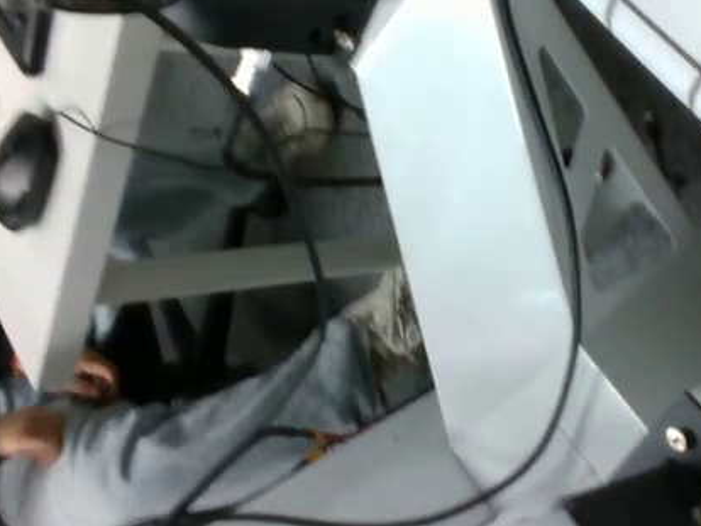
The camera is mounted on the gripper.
Which is nearer to the camera, would you say: pixel column 481, row 178 or pixel column 105, row 110?
=> Pixel column 481, row 178.
What's the straight distance from pixel column 378, row 100 over to pixel column 524, row 350 (inches)?
=> Just about 5.4 in.
How much distance lies between pixel column 481, row 178 and pixel column 651, row 29, point to point (inches)?
=> ~4.2 in
What's the depth of pixel column 459, row 339 in this frame (inches)?
=> About 18.5 in.
Pixel column 651, row 29 vs pixel column 378, row 100: is the first one nearer the camera? (Y/N)
=> Y.
I need the actual distance from pixel column 459, row 339 to pixel column 673, row 14, not the on-screen one. Report lengths in inches.
=> About 7.3 in apart.
